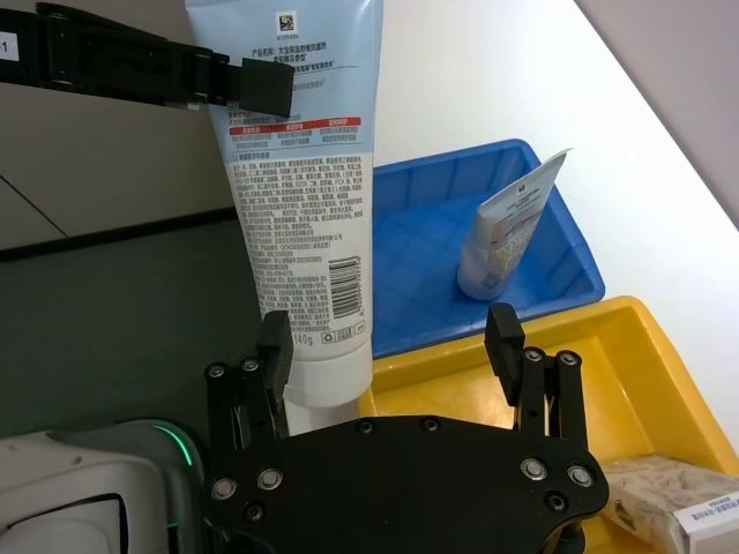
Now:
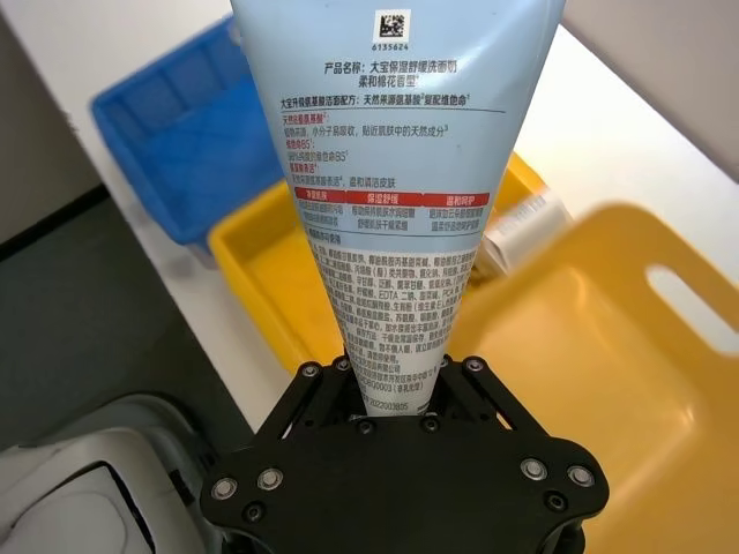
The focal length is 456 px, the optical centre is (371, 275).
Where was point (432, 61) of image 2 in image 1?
moved
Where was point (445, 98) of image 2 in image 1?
moved
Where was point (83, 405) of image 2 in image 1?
[113, 407]
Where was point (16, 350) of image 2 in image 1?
[79, 329]
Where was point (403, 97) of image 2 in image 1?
moved
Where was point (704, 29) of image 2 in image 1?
out of view
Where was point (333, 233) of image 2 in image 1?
moved
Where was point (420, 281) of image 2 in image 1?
moved
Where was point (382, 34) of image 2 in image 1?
moved
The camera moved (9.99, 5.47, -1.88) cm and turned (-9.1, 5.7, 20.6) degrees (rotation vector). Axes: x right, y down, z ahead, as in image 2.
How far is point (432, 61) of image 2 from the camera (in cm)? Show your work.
In image 1: it moved, so can't triangulate
Estimated depth ≈ 9.6 cm
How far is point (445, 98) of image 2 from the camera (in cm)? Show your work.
In image 1: it moved, so can't triangulate
Estimated depth ≈ 9.8 cm
